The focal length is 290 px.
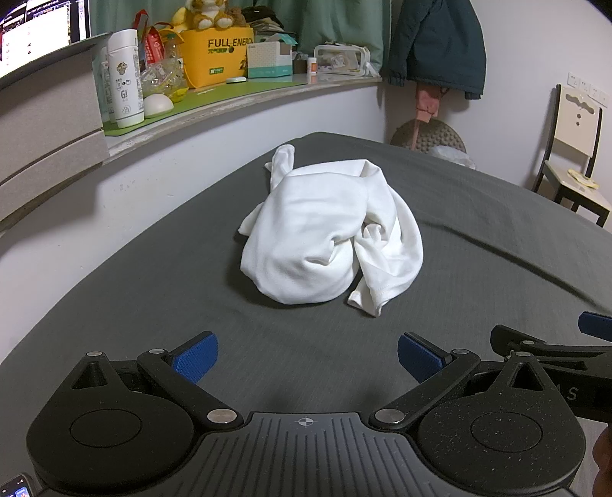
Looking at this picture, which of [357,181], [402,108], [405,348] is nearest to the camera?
[405,348]

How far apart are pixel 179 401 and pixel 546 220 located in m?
0.692

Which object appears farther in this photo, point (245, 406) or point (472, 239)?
point (472, 239)

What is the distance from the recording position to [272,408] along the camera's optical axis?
20.8 cm

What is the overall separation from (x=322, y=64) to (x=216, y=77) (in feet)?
1.896

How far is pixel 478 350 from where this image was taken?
0.801 feet

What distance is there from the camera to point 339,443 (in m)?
0.053

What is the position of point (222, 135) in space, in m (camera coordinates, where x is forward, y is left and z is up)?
(0.524, 0.172, 0.271)

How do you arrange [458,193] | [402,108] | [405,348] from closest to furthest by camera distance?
[405,348] → [458,193] → [402,108]

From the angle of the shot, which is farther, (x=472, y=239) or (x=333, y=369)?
(x=472, y=239)

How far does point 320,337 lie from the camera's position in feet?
0.863

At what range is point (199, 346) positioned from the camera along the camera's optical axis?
0.115 meters

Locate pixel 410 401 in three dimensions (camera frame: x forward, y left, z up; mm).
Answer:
(67, -28, -36)

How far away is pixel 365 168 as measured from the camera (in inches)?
16.24

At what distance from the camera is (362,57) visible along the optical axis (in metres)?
1.041

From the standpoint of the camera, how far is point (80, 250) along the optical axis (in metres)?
0.347

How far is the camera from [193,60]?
687mm

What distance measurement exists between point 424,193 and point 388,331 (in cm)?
33.9

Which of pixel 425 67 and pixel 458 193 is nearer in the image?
pixel 458 193

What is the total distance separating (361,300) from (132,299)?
26.1cm

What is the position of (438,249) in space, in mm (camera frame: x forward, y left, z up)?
(366, -184, 25)

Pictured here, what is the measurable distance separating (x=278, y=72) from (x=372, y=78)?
1.471ft
